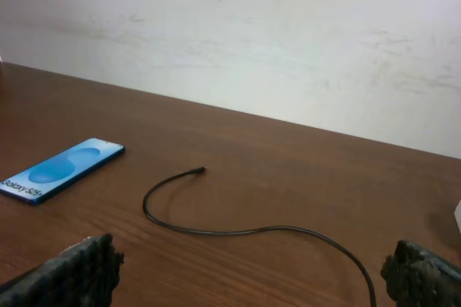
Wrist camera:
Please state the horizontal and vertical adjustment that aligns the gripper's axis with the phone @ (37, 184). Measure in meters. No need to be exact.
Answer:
left: 0.29 m and down: 0.14 m
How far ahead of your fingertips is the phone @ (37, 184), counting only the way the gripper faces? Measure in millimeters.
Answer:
approximately 253 mm
